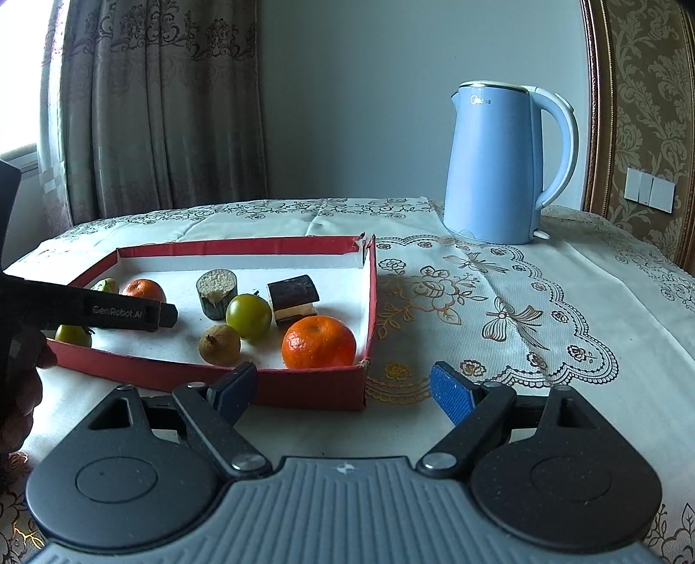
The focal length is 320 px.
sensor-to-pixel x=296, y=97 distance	112cm
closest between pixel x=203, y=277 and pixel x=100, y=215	pixel x=203, y=277
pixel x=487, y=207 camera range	41cm
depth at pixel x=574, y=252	39cm
